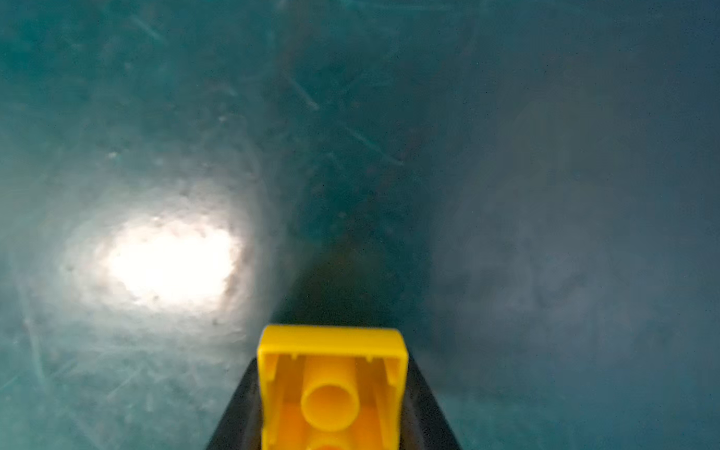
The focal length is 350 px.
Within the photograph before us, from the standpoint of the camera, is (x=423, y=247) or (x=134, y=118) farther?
(x=423, y=247)

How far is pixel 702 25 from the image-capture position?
90mm

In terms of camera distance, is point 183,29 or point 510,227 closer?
point 183,29

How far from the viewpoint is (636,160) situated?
99 mm

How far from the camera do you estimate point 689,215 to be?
105 mm

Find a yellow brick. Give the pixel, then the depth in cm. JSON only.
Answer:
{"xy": [330, 405], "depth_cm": 8.0}

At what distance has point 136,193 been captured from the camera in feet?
0.28

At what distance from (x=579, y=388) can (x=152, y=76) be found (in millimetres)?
145

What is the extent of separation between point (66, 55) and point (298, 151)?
61 mm

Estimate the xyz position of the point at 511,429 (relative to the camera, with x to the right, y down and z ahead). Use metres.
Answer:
(0.045, 0.057, 0.122)

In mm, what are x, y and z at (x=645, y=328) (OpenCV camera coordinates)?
(79, 26, 115)

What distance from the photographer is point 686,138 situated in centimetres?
9.8

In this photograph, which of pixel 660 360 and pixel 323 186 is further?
pixel 660 360

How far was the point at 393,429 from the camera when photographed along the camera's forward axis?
0.08 meters

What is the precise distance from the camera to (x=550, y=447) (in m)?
0.13

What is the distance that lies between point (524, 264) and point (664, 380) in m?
0.06

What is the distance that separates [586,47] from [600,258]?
5.2cm

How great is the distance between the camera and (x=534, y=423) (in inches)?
4.81
